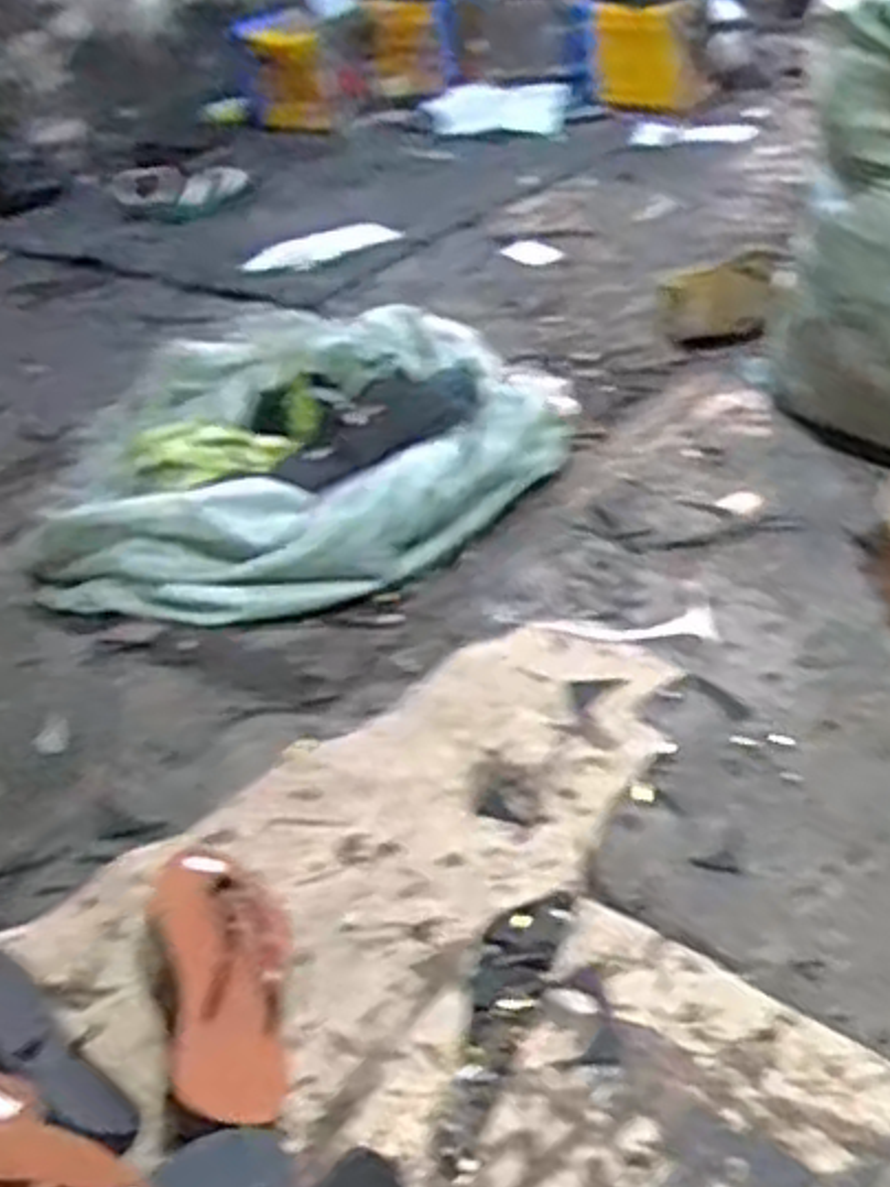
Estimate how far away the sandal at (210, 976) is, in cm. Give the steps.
Opposite edges: (208, 852), (240, 1127)
Real size ≈ 18.7 cm
Size in pixels = sqrt((240 - 208)^2 + (1127 - 852)^2) = 277 px
Focal length ≈ 1290 px
Depth = focal length * real size / size in pixels = 1290 * 18.7 / 277 = 87.1 cm
